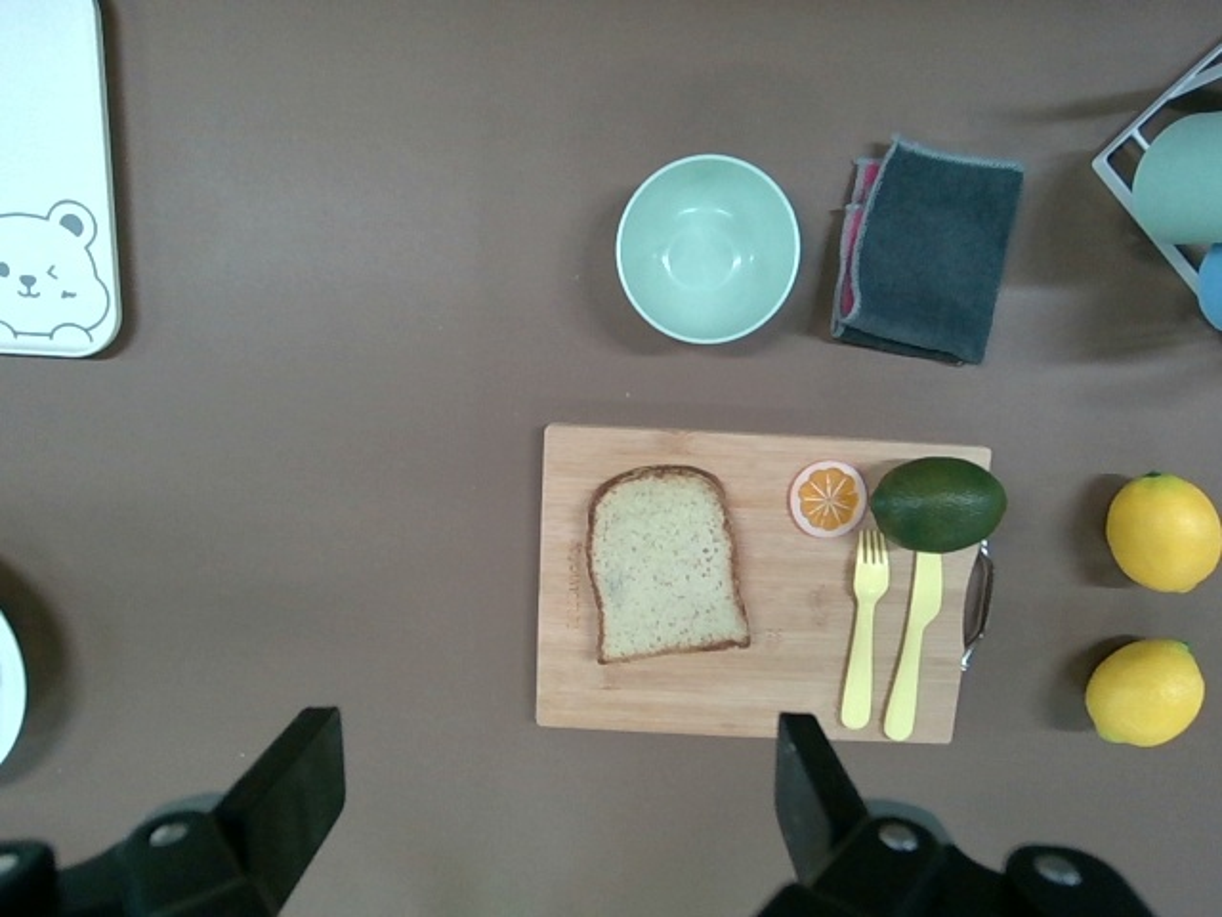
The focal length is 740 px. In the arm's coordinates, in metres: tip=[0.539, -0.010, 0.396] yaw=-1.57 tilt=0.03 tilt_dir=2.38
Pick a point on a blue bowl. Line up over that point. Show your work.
Blue bowl: at (707, 243)
Spot straight below the gripper: (607, 470)
Offset right in the picture ~ 0.073 m
Offset up in the picture ~ 0.161 m
Picture right, in the arm's axes = (cos(yaw), sin(yaw)) = (cos(-1.57), sin(-1.57)) = (0.001, -1.000)
Picture up, in the arm's axes = (-sin(yaw), cos(yaw)) = (1.000, 0.001)
Move = offset right * picture right + offset up * picture up = 0.073 * (0.001, -1.000) + 0.161 * (1.000, 0.001) = (0.161, -0.073) m
Goal = tip + move = (0.539, -0.010) + (0.161, -0.073) = (0.700, -0.083) m
Distance to move = sqrt(0.161**2 + (-0.073)**2) = 0.177 m
Already lined up (within 0.02 m)? 0.177 >= 0.02, so no
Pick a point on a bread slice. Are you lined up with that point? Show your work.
Bread slice: at (659, 543)
Spot straight below the gripper: (607, 470)
Offset right in the picture ~ 0.038 m
Offset up in the picture ~ -0.056 m
Picture right, in the arm's axes = (cos(yaw), sin(yaw)) = (cos(-1.57), sin(-1.57)) = (0.001, -1.000)
Picture up, in the arm's axes = (-sin(yaw), cos(yaw)) = (1.000, 0.001)
Move = offset right * picture right + offset up * picture up = 0.038 * (0.001, -1.000) + (-0.056) * (1.000, 0.001) = (-0.056, -0.038) m
Goal = tip + move = (0.539, -0.010) + (-0.056, -0.038) = (0.483, -0.048) m
Distance to move = sqrt((-0.056)**2 + (-0.038)**2) = 0.068 m
Lined up (within 0.02 m)? 0.068 >= 0.02, so no
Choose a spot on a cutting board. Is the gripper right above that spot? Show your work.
Cutting board: at (728, 692)
Spot straight below the gripper: (607, 470)
Offset right in the picture ~ 0.092 m
Offset up in the picture ~ -0.177 m
Picture right, in the arm's axes = (cos(yaw), sin(yaw)) = (cos(-1.57), sin(-1.57)) = (0.001, -1.000)
Picture up, in the arm's axes = (-sin(yaw), cos(yaw)) = (1.000, 0.001)
Move = offset right * picture right + offset up * picture up = 0.092 * (0.001, -1.000) + (-0.177) * (1.000, 0.001) = (-0.177, -0.092) m
Goal = tip + move = (0.539, -0.010) + (-0.177, -0.092) = (0.362, -0.102) m
Distance to move = sqrt((-0.177)**2 + (-0.092)**2) = 0.199 m
Lined up (within 0.02 m)? 0.199 >= 0.02, so no
